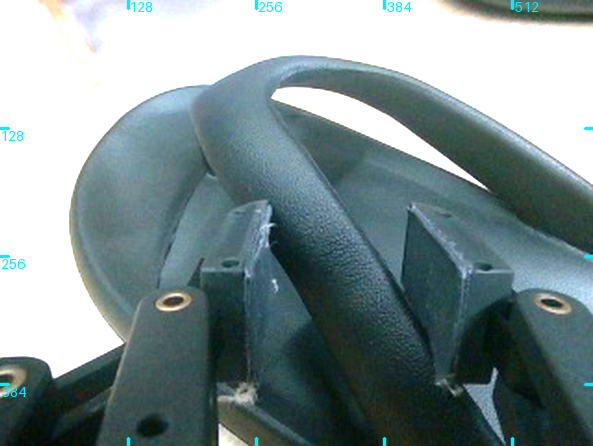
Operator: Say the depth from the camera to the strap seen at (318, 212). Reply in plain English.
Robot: 9.6 centimetres, roughly.
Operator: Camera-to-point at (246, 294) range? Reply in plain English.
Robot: It's about 7.3 centimetres away.
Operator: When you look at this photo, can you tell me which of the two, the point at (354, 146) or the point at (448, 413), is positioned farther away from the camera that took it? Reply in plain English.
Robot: Farther: the point at (354, 146)
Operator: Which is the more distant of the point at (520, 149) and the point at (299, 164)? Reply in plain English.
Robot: Looks like the point at (520, 149).
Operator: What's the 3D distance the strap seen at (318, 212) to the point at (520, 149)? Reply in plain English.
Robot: I get 10.1 centimetres.
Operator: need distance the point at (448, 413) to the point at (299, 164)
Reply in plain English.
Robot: Around 6.6 centimetres.
